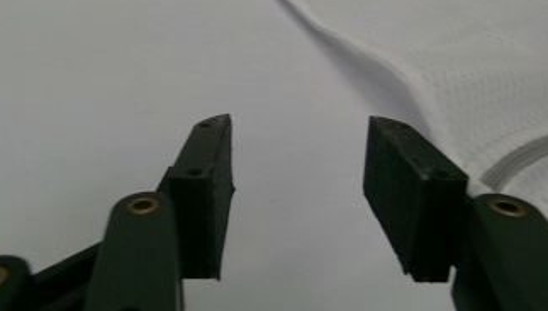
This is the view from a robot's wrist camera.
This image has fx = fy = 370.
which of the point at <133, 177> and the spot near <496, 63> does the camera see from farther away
spot near <496, 63>
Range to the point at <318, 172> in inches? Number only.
7.3
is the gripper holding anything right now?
no, its jaws are open with nothing between them.
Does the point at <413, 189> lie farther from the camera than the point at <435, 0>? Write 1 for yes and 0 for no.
0
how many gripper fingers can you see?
there are two gripper fingers.
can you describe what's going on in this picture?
a dark two-fingered gripper reaches in from the bottom over a plain, pale surface. on the right there's a piece of white, textured fabric with a curved seam or band near the edge of the view. the scene is otherwise pretty empty.
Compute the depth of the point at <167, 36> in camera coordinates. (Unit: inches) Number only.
9.3
